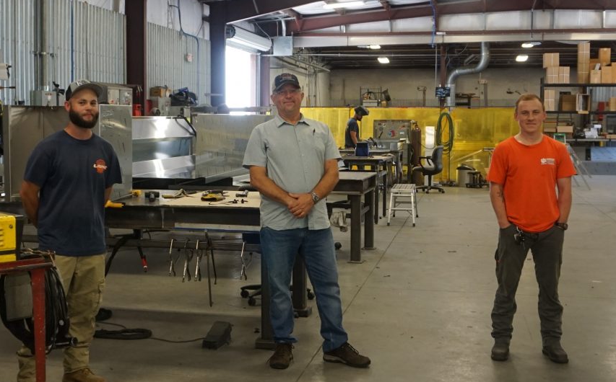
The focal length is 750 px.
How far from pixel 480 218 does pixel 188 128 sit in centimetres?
433

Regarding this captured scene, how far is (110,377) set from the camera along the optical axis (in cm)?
400

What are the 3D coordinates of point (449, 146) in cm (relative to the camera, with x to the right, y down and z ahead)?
(306, -96, 1638)

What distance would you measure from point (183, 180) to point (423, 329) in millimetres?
3658

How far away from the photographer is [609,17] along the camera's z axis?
18.9m

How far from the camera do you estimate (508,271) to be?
4.25m

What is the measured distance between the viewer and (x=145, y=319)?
17.2ft

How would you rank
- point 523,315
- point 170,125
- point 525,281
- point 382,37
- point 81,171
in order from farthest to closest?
point 382,37
point 170,125
point 525,281
point 523,315
point 81,171

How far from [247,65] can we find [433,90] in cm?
1055

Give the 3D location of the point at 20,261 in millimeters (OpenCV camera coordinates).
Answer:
(-1154, 283, 3010)

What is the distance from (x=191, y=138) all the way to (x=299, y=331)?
20.0ft

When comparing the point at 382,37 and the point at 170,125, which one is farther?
the point at 382,37

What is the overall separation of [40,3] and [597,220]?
8008mm

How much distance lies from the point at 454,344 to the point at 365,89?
24.6m

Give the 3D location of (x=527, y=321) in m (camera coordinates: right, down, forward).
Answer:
(1.50, 0.90, 5.18)

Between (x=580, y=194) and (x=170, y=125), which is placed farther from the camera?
(x=580, y=194)

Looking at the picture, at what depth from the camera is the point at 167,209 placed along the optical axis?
4754mm

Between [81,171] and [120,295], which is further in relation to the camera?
[120,295]

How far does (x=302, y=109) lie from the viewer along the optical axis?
1882cm

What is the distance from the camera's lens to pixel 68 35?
411 inches

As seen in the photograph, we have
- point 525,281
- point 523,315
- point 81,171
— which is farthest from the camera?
point 525,281

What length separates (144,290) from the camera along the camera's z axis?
613 centimetres

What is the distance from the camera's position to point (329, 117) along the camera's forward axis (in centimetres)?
1922
